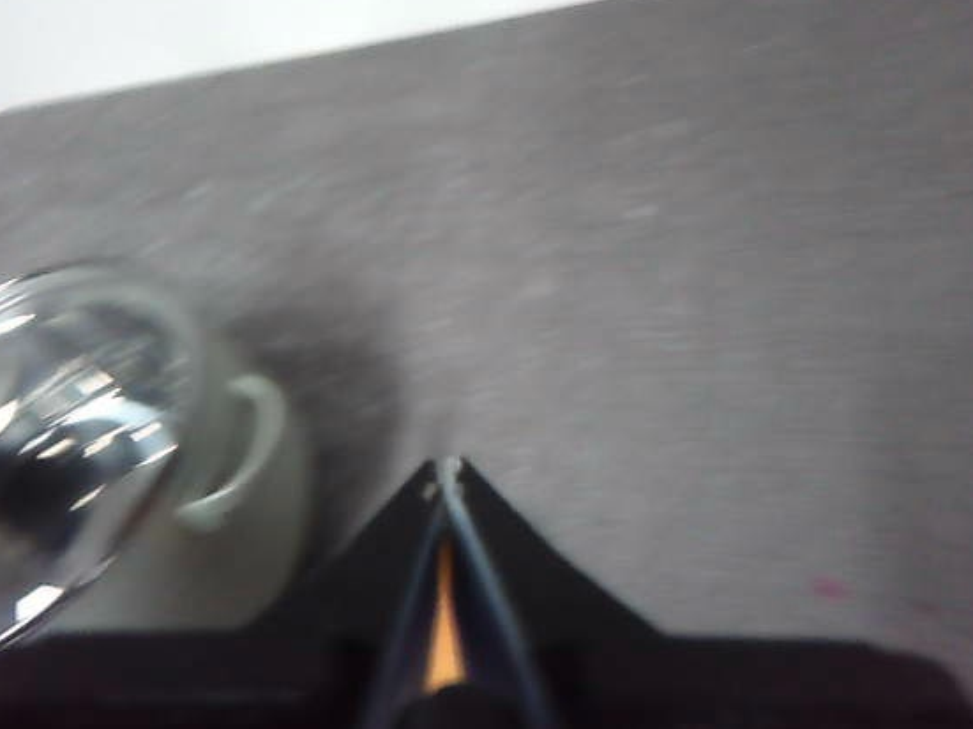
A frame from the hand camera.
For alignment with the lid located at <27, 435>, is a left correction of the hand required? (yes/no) Yes
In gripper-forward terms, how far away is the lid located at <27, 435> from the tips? 27.1 cm
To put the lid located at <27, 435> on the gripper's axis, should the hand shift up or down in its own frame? Down
